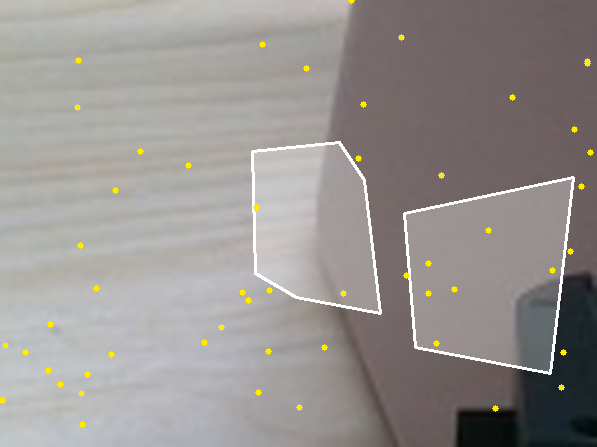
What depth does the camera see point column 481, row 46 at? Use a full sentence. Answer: The estimated depth of point column 481, row 46 from the camera is 4.8 inches.
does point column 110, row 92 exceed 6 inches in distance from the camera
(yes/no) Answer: Yes
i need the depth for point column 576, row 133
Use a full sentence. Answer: The estimated depth of point column 576, row 133 from the camera is 4.1 inches.
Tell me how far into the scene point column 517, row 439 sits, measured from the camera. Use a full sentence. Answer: The z-distance from the camera to point column 517, row 439 is 3.3 inches.
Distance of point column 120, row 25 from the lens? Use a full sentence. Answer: Looking through the camera, point column 120, row 25 is about 10.2 inches away.
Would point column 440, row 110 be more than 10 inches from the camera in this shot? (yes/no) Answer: No
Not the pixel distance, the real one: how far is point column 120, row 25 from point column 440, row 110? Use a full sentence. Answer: Point column 120, row 25 and point column 440, row 110 sit about 5.4 inches from each other.
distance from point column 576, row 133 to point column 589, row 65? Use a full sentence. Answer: As the crow flies, point column 576, row 133 to point column 589, row 65 is 0.4 inches.
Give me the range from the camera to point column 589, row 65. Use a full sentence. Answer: The distance from the camera to point column 589, row 65 comes out to 3.8 inches.
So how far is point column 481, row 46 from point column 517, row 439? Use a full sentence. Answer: Point column 517, row 439 lies at a distance from point column 481, row 46 of about 2.2 inches.
